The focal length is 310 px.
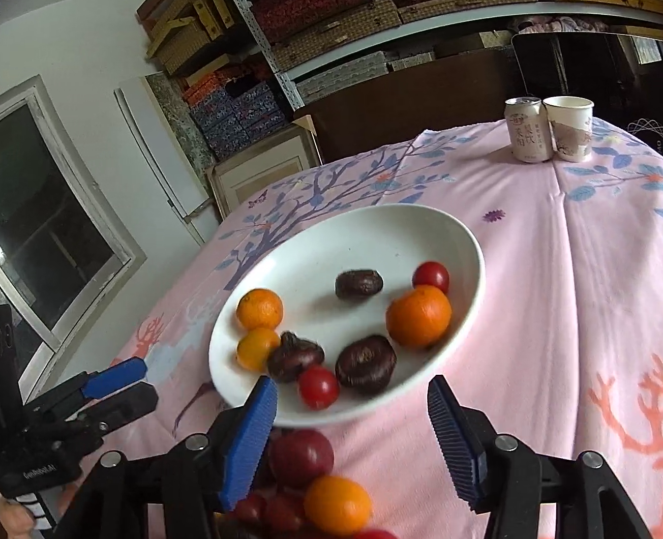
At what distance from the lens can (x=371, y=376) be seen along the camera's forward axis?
0.607 feet

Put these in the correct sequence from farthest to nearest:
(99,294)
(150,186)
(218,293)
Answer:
(150,186) → (99,294) → (218,293)

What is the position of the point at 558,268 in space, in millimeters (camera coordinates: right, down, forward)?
(185, -6, 208)

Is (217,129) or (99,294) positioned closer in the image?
(99,294)

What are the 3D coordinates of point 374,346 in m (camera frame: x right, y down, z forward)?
(0.029, 0.051, 0.204)

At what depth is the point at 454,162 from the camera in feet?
1.478

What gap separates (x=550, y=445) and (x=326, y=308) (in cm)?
22.4

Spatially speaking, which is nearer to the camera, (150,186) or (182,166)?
(150,186)

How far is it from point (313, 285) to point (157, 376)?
0.244 m

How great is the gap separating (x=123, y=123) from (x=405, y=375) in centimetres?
166.9

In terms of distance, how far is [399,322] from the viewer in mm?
197

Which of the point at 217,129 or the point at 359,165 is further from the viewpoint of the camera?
the point at 217,129

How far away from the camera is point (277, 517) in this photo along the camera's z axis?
0.436 ft

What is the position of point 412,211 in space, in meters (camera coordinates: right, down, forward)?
(0.083, -0.061, 0.314)

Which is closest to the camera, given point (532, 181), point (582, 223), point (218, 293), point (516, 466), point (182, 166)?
point (516, 466)

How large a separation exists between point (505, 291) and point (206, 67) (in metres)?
1.768

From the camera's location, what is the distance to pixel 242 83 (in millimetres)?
1421

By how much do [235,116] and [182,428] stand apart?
1.554 metres

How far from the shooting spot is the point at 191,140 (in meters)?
1.505

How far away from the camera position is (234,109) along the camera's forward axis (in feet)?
4.625

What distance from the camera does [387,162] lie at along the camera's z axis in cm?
55.5

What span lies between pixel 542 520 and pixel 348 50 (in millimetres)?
1361

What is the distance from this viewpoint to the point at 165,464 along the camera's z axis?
6.1cm
